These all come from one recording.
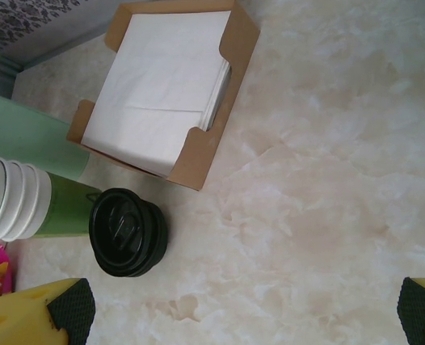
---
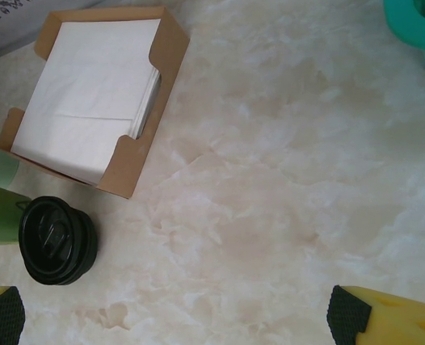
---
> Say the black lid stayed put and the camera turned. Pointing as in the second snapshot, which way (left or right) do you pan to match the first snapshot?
Left.
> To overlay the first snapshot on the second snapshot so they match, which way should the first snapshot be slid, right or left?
Left.
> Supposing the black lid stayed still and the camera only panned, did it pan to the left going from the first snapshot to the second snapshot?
No.
